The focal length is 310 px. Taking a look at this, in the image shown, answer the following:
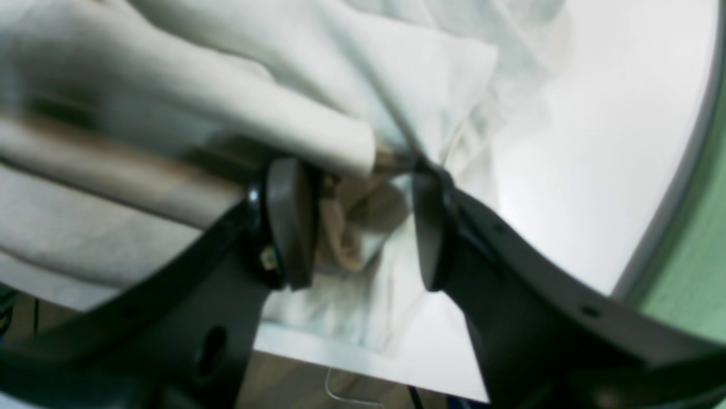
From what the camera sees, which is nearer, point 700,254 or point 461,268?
point 461,268

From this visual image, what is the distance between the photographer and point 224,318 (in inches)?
2.83

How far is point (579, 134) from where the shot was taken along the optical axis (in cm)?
13.3

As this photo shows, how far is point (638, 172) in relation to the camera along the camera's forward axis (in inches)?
5.56

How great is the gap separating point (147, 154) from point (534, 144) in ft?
0.491

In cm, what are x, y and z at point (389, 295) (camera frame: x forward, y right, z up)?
(13.7, 1.1, -4.0)

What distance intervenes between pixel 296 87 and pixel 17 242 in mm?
110

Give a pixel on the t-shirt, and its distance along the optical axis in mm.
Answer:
[283,73], 105 mm

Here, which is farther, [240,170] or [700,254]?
[700,254]

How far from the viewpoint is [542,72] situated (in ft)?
0.413

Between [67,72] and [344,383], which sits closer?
[67,72]

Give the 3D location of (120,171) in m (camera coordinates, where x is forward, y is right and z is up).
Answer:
(0.105, -0.083, 0.011)

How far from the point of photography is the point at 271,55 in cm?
10.3

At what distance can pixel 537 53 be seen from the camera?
0.124 metres

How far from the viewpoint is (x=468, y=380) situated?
0.505ft

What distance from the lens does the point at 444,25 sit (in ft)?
0.362

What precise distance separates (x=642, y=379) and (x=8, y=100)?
0.170m

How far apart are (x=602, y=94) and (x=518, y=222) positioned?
2.53 inches
